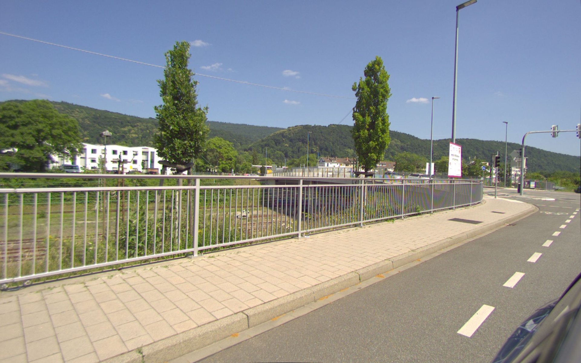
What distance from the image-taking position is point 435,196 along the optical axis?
38.7 feet

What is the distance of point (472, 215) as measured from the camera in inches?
432

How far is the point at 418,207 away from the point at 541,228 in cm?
355

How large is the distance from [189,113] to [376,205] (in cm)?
705

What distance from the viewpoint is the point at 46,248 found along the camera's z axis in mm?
31550

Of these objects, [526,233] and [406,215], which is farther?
[406,215]

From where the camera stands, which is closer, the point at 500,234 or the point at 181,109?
the point at 181,109

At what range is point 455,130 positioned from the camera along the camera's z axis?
14.0 meters

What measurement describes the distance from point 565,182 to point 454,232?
6724 cm

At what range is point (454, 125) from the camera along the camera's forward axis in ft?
45.6

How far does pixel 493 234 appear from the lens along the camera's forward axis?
828 centimetres

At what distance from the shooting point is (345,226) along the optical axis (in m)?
8.66

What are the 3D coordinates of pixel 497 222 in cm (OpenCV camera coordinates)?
(693, 139, 985)

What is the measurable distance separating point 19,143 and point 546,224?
7849 centimetres

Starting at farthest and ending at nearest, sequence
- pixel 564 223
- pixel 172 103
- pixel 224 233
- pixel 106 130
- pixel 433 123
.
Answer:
pixel 224 233 → pixel 433 123 → pixel 106 130 → pixel 564 223 → pixel 172 103

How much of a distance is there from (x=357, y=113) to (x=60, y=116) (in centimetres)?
7659

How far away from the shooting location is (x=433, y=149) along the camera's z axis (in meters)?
30.9

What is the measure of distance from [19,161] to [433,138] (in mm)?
73227

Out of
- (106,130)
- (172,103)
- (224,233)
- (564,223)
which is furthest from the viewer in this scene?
(224,233)

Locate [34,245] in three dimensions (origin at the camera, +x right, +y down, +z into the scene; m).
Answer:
(-27.14, 6.98, 32.29)

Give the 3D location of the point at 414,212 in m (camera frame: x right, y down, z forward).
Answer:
(4.46, 1.15, 10.45)

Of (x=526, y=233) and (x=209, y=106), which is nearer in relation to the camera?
(x=209, y=106)

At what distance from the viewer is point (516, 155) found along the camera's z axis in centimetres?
2498
